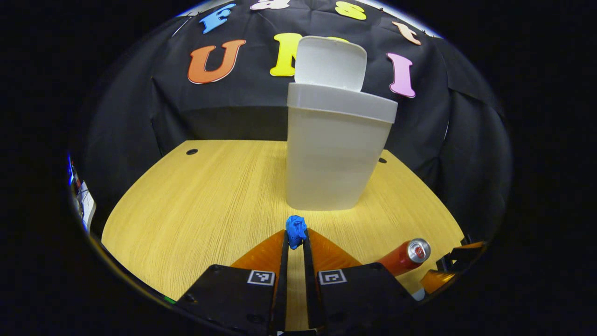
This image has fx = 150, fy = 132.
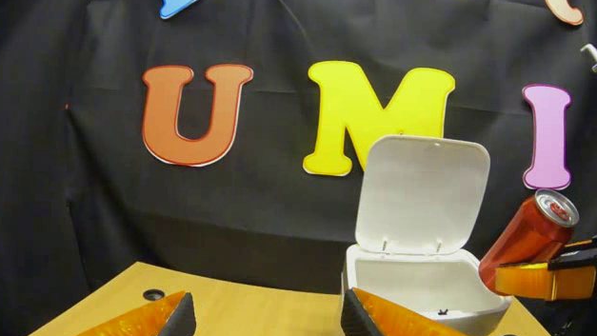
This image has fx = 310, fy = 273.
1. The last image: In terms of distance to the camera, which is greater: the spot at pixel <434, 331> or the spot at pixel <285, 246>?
The spot at pixel <285, 246>
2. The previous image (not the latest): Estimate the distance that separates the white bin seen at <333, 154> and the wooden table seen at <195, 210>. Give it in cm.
Approx. 36 centimetres
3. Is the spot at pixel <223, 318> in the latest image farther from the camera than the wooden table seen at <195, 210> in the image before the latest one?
Yes
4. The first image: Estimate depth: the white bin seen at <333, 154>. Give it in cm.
Approx. 25 centimetres
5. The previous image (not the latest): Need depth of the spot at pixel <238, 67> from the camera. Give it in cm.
Approx. 46 centimetres
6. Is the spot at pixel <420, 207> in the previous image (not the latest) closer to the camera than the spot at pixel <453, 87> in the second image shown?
Yes
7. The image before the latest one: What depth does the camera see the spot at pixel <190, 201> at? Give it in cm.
Approx. 33 centimetres
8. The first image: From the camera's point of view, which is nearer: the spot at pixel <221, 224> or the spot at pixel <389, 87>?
The spot at pixel <221, 224>
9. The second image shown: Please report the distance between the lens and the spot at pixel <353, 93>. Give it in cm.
Approx. 67 centimetres
